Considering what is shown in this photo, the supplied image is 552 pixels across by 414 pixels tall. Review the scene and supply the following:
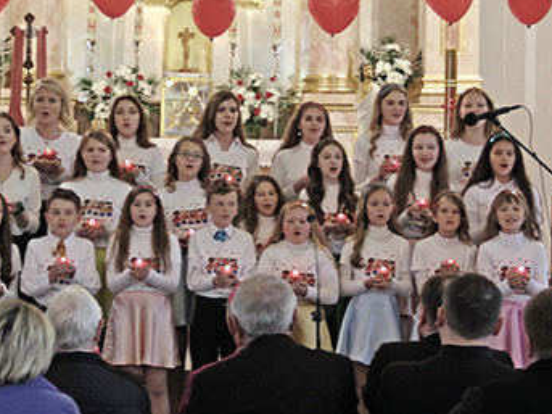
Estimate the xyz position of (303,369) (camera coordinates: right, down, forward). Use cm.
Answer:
(8, 50, 447)

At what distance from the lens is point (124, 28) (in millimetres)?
15001

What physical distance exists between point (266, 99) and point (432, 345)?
9.11 metres

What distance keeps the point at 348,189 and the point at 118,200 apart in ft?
4.23

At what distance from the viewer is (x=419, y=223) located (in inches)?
301

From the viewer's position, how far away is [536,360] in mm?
4035

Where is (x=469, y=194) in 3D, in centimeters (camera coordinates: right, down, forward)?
(107, -7, 797)

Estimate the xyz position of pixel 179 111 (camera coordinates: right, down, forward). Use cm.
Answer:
(-94, -92, 1385)

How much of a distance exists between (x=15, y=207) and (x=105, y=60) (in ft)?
24.5

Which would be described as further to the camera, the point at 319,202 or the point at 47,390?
the point at 319,202

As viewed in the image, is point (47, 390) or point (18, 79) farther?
point (18, 79)

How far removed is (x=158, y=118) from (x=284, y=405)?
33.7ft

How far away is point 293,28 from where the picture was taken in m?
15.2

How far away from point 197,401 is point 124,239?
8.97ft

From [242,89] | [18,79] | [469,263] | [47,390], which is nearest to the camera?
[47,390]

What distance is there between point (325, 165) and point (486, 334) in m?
3.58

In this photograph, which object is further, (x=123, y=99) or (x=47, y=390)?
(x=123, y=99)

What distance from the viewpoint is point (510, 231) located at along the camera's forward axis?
24.0ft

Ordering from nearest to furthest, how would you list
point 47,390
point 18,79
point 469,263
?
point 47,390 < point 469,263 < point 18,79

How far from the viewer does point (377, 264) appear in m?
7.23

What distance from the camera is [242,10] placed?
596 inches

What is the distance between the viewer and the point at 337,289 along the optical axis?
714 centimetres

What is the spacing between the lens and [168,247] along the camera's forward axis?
7.11 meters
